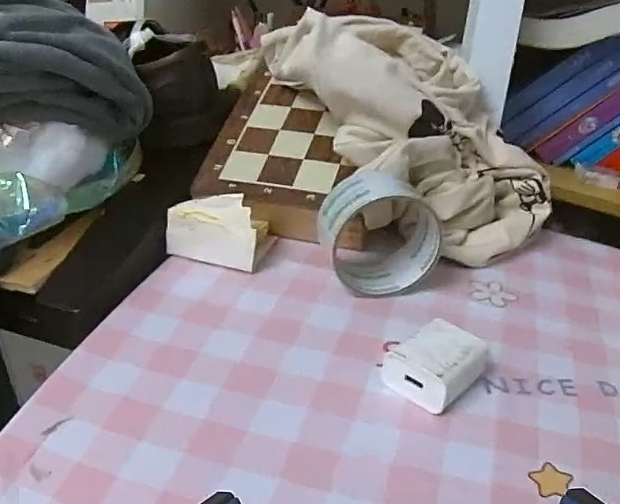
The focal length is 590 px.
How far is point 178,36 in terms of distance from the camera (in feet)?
1.774

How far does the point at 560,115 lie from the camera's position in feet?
1.961

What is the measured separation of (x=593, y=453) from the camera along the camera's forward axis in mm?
298

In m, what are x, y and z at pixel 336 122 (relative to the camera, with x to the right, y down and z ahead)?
(0.021, -0.115, 0.516)

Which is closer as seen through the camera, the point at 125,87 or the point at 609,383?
the point at 609,383

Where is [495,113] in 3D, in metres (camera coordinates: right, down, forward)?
(0.172, -0.137, 0.537)

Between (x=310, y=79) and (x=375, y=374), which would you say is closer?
(x=375, y=374)

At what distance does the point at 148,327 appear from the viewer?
388 millimetres

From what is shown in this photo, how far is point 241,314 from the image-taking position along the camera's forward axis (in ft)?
1.324

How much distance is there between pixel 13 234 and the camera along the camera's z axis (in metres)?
0.347

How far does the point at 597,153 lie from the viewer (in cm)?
59.7

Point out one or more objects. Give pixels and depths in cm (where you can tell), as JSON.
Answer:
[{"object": "white charger block", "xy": [438, 363], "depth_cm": 32.3}, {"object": "white tissue box", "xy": [216, 232], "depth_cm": 45.2}, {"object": "shelf", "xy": [612, 195], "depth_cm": 56.4}, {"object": "tape roll", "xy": [382, 235]}, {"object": "chessboard", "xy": [282, 138], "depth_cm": 51.2}]

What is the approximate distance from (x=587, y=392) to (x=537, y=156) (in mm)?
352

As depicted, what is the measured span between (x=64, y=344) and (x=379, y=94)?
30.6 centimetres

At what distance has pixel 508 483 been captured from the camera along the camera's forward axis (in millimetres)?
278

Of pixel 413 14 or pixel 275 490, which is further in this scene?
pixel 413 14

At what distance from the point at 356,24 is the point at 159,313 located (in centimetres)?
31.7

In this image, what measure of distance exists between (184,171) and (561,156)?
40.0 cm
